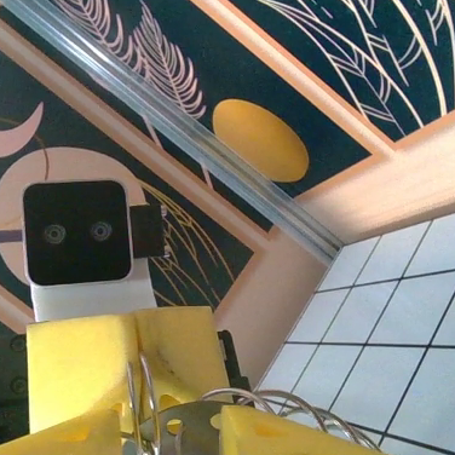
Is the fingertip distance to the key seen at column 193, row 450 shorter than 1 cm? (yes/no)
no

